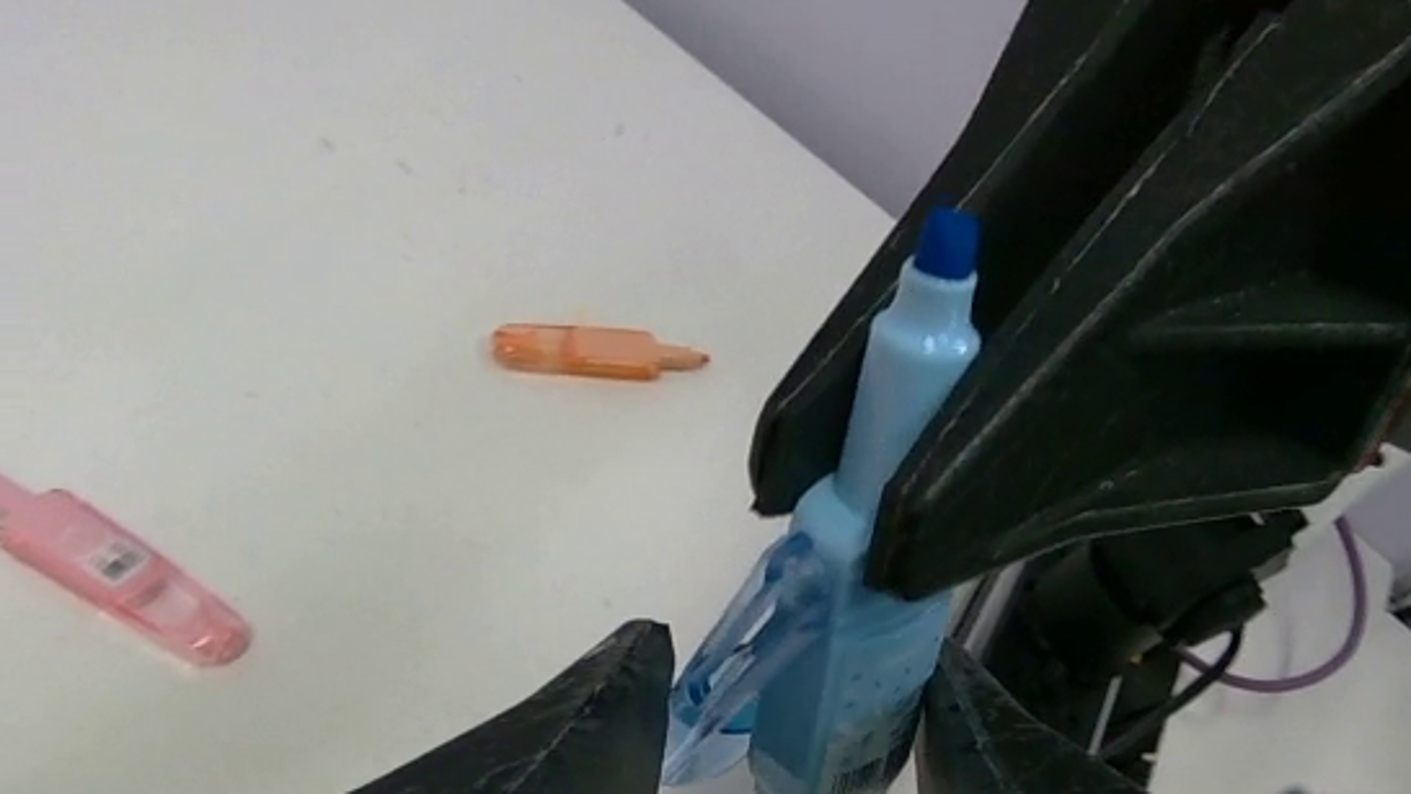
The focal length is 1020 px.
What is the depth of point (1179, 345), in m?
0.108
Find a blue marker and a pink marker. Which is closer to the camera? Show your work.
Blue marker: at (836, 658), depth ≈ 11.2 cm
Pink marker: at (55, 531), depth ≈ 33.8 cm
Comparison: 11.2 < 33.8
Closer to the camera: blue marker
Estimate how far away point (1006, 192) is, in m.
0.107
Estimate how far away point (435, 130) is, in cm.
54.7
